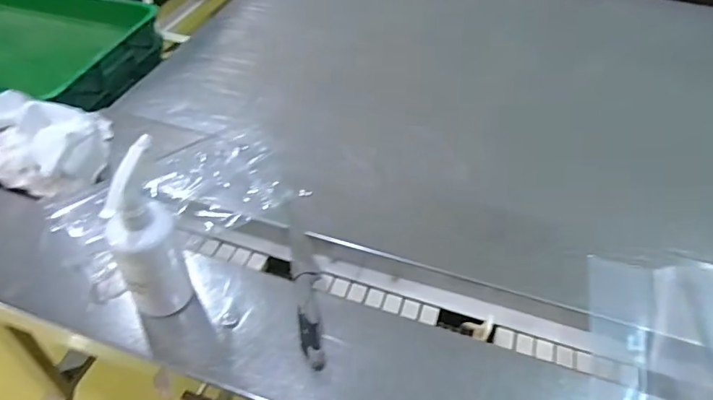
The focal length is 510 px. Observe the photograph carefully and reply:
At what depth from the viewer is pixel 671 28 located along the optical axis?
3.707ft

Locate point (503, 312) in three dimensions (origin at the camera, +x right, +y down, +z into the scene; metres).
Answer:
(0.198, 0.152, 0.680)

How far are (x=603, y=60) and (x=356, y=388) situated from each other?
0.985 metres

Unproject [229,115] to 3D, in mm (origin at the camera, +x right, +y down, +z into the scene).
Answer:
(-250, -166, 996)

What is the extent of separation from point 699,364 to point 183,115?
897 millimetres

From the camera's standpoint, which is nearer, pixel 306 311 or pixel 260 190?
pixel 306 311

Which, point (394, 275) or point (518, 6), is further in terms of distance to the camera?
point (518, 6)

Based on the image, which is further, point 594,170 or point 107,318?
point 594,170

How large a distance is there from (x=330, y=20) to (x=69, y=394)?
1063 mm

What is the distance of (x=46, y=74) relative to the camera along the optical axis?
3.864ft

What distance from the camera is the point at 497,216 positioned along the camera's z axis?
1.270 metres

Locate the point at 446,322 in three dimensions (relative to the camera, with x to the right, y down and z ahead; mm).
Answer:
(123, 167, 688)

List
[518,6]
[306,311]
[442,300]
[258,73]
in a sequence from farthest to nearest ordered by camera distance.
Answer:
[518,6]
[258,73]
[442,300]
[306,311]

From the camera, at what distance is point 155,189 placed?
0.722 m

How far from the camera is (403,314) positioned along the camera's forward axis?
0.685 meters

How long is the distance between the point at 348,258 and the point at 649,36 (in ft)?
2.905

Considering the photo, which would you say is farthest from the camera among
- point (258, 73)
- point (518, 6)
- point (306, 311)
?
point (518, 6)

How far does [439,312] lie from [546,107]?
2.463 ft

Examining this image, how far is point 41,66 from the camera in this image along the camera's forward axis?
118.1cm

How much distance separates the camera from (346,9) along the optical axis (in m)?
1.287

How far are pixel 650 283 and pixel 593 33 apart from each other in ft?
2.354

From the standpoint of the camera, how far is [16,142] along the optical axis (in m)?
0.765

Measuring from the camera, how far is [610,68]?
3.817ft
